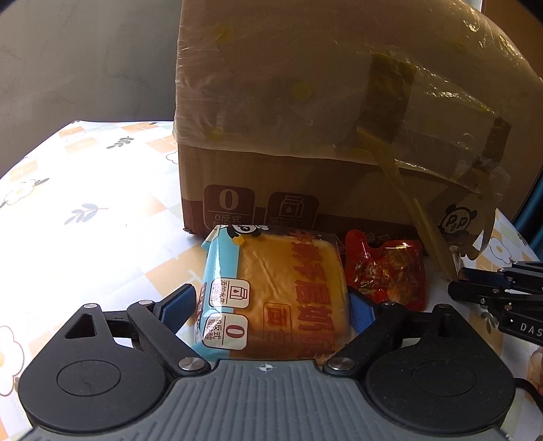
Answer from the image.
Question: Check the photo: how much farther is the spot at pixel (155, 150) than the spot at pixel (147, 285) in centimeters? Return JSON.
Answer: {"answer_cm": 14.0}

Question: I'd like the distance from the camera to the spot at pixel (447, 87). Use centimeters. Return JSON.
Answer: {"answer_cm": 10.4}

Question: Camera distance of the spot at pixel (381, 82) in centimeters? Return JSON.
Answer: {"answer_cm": 10.8}

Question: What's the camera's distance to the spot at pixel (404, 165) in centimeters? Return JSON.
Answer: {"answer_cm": 14.1}

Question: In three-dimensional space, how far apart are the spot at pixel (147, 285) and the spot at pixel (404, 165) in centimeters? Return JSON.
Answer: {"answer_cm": 18.2}

